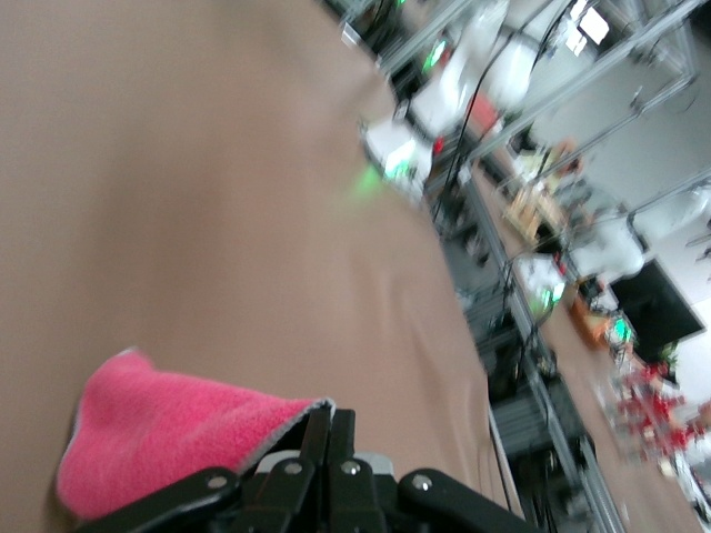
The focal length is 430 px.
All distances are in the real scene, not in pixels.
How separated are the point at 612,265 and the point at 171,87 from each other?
176.2 centimetres

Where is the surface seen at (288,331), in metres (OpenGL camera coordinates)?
(-0.090, -0.077, -0.550)

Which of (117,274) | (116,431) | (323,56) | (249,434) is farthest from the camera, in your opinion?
(323,56)

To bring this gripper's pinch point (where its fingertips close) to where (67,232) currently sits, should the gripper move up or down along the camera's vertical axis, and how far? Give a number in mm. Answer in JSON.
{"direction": "up", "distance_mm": 98}

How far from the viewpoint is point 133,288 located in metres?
0.419

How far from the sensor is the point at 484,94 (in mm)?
968

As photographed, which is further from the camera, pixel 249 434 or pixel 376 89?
pixel 376 89

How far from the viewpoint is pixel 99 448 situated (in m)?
0.264

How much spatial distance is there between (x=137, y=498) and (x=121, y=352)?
20.2cm

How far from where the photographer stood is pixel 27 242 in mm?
365

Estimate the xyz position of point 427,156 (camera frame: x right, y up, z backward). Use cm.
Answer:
(17.2, 29.1, -108.5)

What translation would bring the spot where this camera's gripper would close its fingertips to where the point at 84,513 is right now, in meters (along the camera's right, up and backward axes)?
(-0.146, -0.076, -0.080)

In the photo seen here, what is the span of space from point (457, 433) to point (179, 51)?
0.769 m

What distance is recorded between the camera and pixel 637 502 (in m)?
1.272

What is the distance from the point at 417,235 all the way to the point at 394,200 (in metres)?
0.101

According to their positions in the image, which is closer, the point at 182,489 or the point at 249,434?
the point at 182,489

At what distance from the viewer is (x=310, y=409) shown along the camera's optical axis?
0.524 ft

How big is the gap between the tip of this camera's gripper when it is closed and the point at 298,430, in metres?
0.013

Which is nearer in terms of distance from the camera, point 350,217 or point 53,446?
point 53,446

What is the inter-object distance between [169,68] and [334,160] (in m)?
0.361

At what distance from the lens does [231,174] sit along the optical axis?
24.35 inches

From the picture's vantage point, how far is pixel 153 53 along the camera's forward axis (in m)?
0.622

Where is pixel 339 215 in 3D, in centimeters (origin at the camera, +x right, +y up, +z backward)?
(-3.6, 10.2, -79.6)

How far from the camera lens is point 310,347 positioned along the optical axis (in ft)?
1.859

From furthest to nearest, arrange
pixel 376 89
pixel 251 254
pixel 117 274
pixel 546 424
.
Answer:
1. pixel 376 89
2. pixel 546 424
3. pixel 251 254
4. pixel 117 274

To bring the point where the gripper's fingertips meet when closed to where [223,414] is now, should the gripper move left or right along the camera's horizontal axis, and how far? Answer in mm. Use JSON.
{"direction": "left", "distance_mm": 51}

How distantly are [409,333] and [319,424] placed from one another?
2.109 feet
